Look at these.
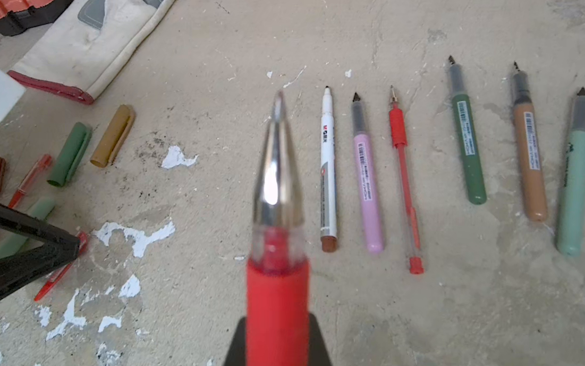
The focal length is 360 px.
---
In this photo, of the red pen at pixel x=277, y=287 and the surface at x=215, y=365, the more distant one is the surface at x=215, y=365.
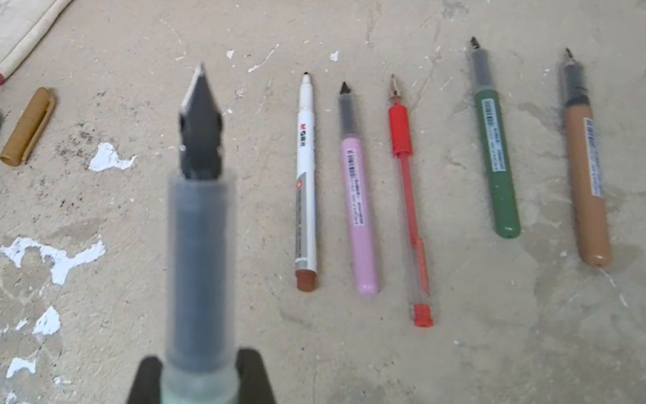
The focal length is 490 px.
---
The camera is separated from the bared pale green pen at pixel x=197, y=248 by 70 mm.
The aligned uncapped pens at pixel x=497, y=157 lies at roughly 286 mm from the camera.
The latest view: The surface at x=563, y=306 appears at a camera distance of 266 mm.
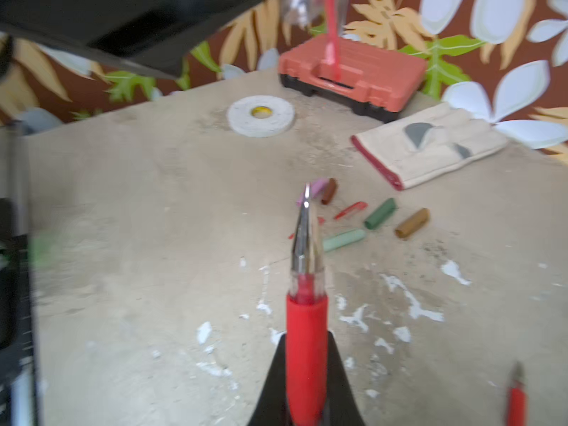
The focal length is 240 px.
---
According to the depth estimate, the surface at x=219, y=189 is 342 mm from the camera.
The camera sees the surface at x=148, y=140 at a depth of 413 mm.
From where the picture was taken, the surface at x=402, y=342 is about 219 mm away.
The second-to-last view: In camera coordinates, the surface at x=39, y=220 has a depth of 272 mm.
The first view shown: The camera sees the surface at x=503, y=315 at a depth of 218 mm.
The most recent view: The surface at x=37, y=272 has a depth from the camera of 275 mm.
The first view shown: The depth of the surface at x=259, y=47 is 339 mm.
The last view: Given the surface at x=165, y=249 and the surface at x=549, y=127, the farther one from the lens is the surface at x=549, y=127.
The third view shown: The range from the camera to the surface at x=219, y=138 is 414 mm.
